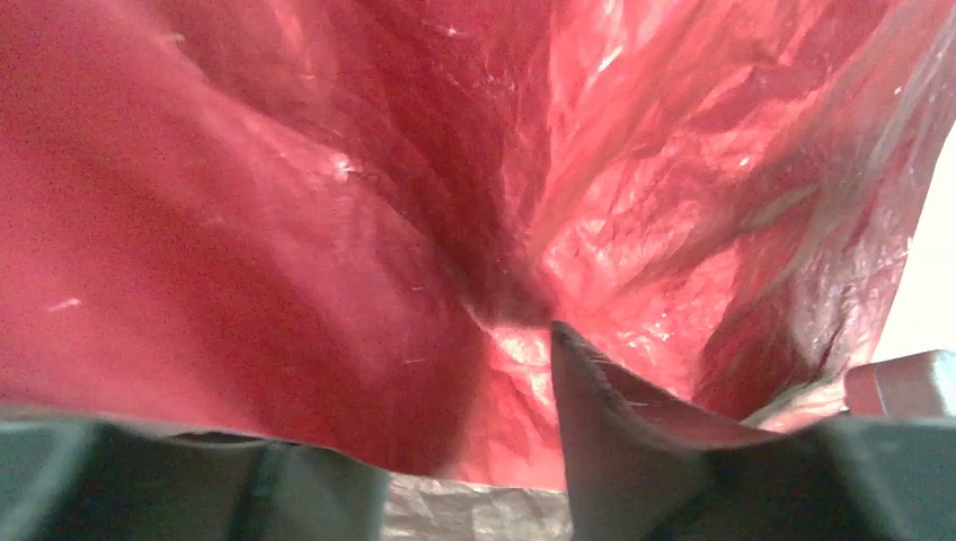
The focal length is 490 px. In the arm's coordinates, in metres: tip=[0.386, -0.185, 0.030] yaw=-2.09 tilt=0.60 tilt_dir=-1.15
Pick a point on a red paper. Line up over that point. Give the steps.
Red paper: at (329, 185)
Going straight down, the gripper lands at: (456, 306)
Offset right in the image ≈ -0.036 m
Offset up in the image ≈ 0.044 m
Image right, in the arm's axes = (cos(yaw), sin(yaw)) = (cos(-2.09), sin(-2.09)) = (-0.496, -0.868)
Image up, in the arm's axes = (-sin(yaw), cos(yaw)) = (0.868, -0.496)
Move = offset right × image right + offset up × image up = -0.036 × (-0.496, -0.868) + 0.044 × (0.868, -0.496) = (0.056, 0.009) m
Goal = tip + move = (0.386, -0.185) + (0.056, 0.009) = (0.442, -0.176) m
Length of the move = √(0.056² + 0.009²) = 0.057 m
Lined up to begin with (within 0.02 m)? 0.057 ≥ 0.02, so no
